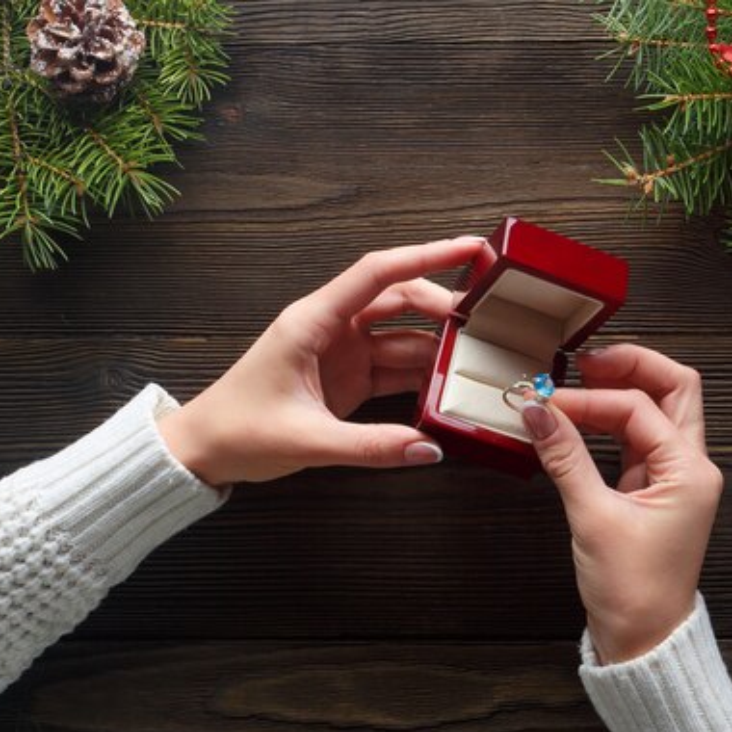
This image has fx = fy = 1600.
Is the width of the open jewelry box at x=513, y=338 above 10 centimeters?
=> Nope
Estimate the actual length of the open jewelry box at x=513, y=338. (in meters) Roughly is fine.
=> 0.11 meters
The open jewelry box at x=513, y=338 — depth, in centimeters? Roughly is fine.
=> 75 centimeters
